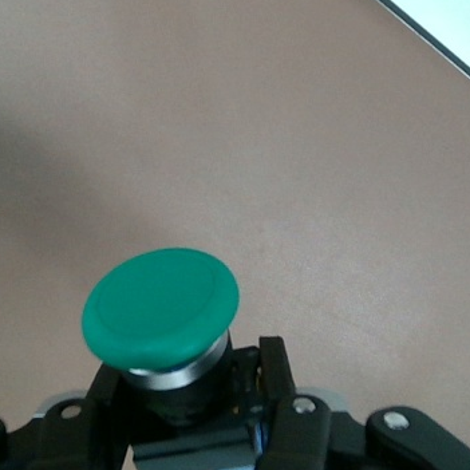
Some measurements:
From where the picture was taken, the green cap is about five inches away.
